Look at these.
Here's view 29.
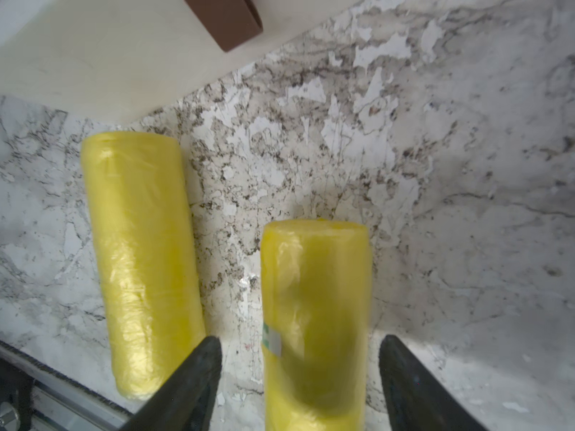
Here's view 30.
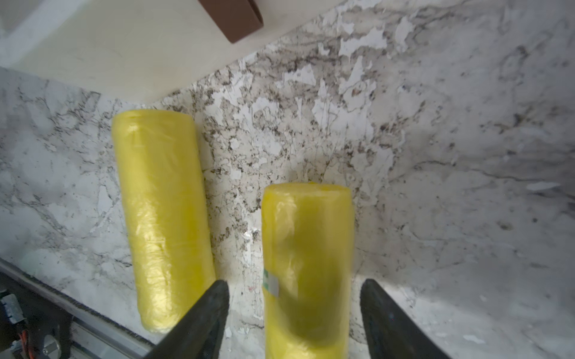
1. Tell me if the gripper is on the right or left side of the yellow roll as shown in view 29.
Right.
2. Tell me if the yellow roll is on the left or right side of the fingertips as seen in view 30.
Left.
